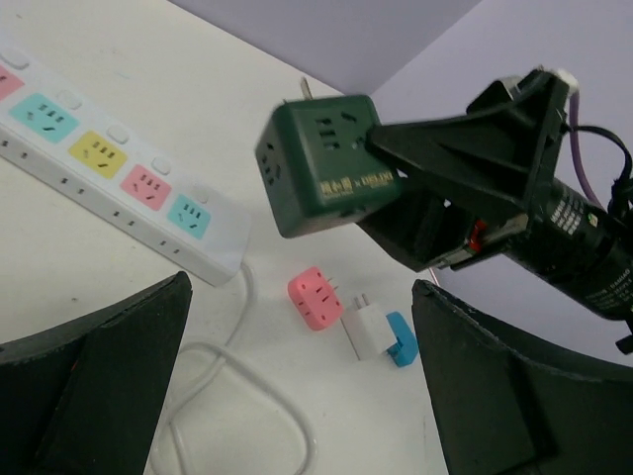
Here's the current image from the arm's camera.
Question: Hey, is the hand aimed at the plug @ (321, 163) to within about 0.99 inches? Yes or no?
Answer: yes

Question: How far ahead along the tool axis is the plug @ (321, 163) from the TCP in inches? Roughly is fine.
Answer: 2 inches

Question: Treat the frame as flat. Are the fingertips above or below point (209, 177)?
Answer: below

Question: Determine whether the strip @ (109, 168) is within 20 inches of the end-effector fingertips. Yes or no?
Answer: yes

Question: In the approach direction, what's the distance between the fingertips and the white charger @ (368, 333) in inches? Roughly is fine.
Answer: 5 inches

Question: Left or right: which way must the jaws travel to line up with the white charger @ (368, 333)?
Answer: right

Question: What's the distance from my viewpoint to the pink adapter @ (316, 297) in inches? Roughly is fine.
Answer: 17 inches

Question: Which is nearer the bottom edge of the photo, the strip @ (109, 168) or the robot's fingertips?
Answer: the robot's fingertips

